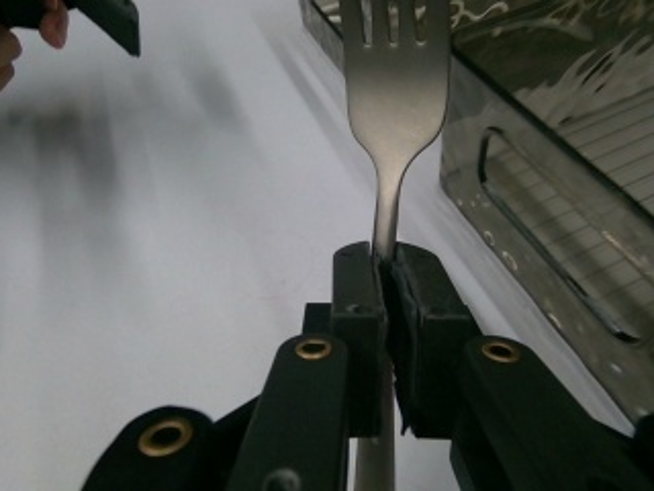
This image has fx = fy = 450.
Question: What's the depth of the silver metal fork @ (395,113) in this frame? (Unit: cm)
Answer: 10.7 centimetres

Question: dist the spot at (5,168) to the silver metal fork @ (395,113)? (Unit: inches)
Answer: 11.2 inches

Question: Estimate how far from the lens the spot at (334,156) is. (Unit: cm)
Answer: 24.4 centimetres

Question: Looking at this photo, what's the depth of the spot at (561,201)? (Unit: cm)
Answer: 20.5 centimetres

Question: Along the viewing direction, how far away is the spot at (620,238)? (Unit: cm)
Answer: 11.6 centimetres

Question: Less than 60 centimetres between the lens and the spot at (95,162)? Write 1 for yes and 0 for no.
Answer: 1

